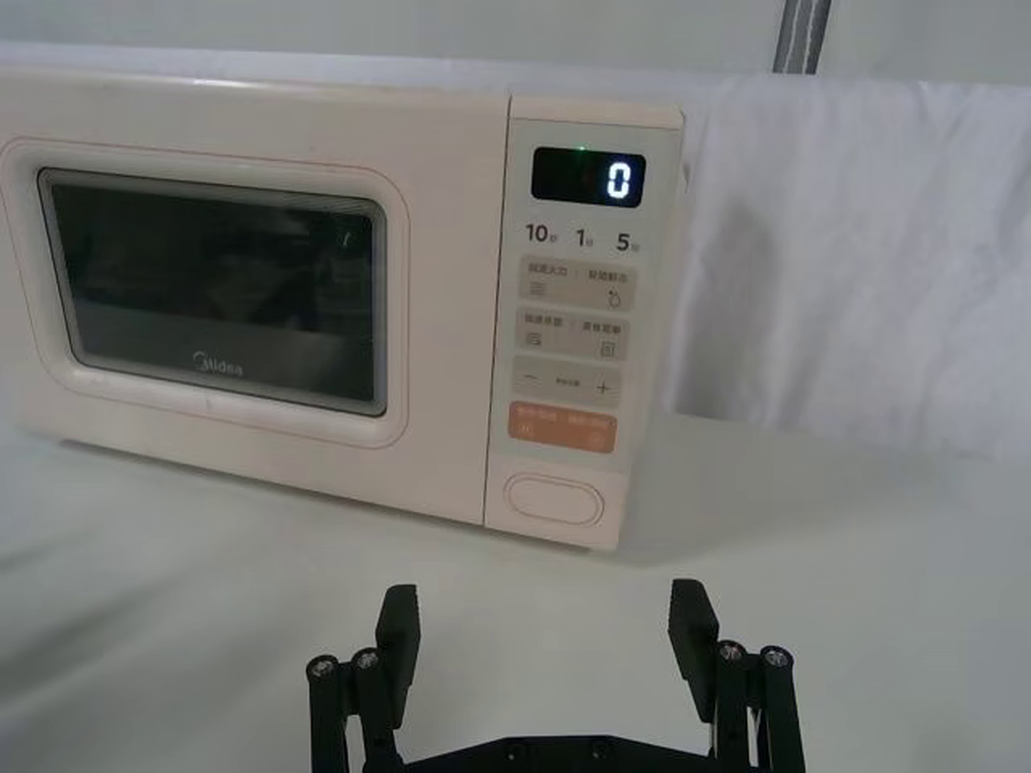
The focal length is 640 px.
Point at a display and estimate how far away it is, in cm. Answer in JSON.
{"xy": [577, 176], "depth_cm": 29.9}
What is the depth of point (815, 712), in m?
0.294
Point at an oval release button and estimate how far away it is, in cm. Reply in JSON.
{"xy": [564, 500], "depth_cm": 36.5}
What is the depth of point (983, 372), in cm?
60.0
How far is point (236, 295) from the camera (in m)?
0.372
